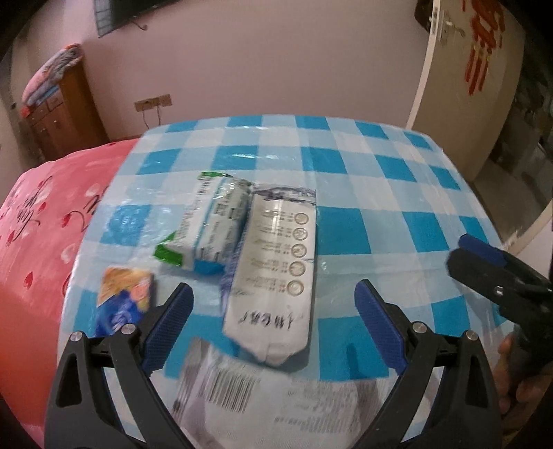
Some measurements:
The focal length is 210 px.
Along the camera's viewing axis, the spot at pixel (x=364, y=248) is 18.6 centimeters out.
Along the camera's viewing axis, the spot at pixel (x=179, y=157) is 26.4 centimeters out.
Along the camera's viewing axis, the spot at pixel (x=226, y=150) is 27.2 centimeters out.
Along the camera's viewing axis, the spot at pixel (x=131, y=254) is 17.3 centimeters out.
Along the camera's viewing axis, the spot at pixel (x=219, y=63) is 98.6 centimeters out.
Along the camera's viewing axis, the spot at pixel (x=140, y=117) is 127.5 centimeters out.
